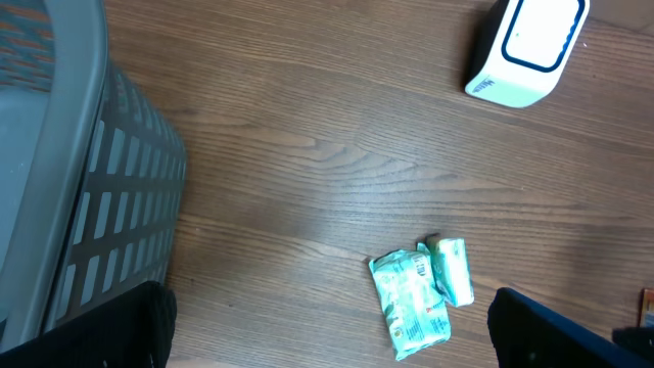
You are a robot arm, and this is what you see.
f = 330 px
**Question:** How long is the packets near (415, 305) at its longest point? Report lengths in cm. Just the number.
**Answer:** 11.3

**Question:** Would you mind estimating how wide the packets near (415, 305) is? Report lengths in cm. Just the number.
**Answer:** 6.8

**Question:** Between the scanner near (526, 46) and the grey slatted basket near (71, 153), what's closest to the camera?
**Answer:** grey slatted basket

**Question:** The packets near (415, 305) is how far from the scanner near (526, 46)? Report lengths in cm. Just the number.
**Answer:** 31.7

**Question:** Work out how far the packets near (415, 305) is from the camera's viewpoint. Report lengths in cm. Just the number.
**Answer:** 38.5

